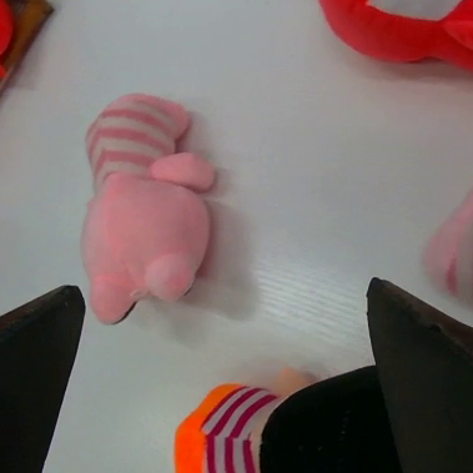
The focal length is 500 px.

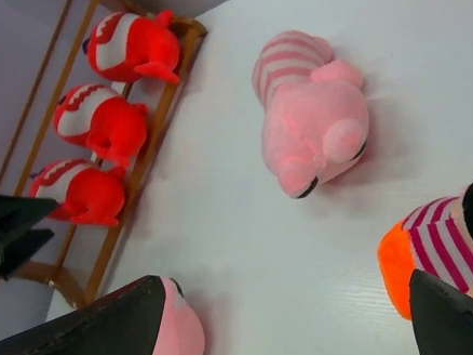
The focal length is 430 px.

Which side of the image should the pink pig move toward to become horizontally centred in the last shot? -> left
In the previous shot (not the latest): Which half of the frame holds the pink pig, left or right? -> left
